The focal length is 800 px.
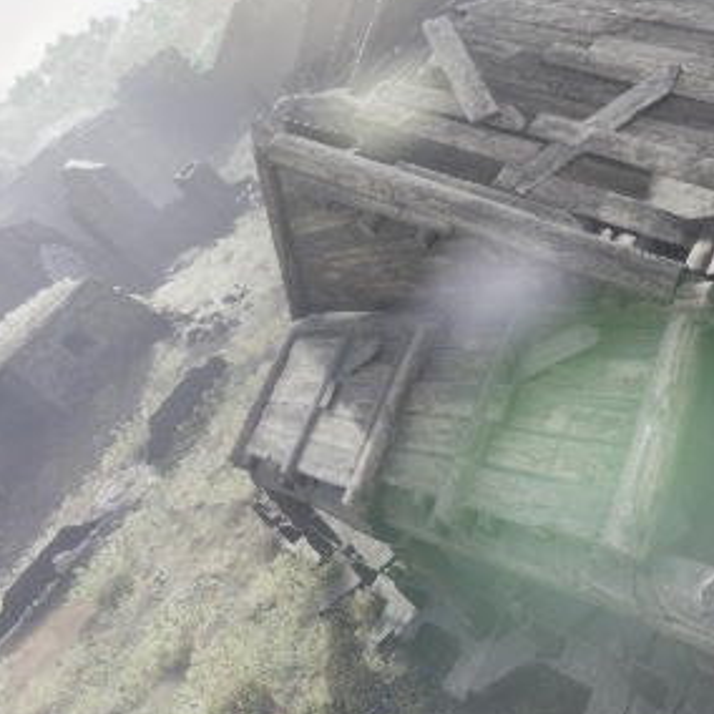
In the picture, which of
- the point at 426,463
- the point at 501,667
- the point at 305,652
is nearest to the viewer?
the point at 426,463

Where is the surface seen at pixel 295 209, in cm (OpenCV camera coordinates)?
(-82, -204, 1083)

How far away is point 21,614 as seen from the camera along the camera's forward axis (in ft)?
67.5

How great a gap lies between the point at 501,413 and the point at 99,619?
12.6m

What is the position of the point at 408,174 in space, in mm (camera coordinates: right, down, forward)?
(584, -2067, 8794)

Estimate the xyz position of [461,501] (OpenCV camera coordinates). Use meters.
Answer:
(1.09, 1.37, 8.57)

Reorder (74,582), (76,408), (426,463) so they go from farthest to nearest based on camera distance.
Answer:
(76,408) → (74,582) → (426,463)

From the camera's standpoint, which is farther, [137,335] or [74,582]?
[137,335]

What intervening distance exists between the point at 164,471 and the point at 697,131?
1655 centimetres

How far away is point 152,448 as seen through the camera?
22.0 meters

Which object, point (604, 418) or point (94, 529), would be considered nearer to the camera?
point (604, 418)

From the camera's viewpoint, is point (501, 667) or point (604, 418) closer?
point (604, 418)

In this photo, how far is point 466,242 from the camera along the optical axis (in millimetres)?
8620

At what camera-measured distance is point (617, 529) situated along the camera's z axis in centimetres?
668

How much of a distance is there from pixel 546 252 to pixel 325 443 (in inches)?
199

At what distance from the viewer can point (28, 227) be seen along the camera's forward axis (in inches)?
1349

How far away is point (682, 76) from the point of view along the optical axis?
8.53 meters

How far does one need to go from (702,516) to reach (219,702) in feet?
27.8

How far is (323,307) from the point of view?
1376 cm

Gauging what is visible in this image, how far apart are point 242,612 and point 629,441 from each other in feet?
34.7

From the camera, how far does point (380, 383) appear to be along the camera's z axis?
1122 cm

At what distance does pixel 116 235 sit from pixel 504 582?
28745 mm

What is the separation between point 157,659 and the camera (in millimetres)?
16446
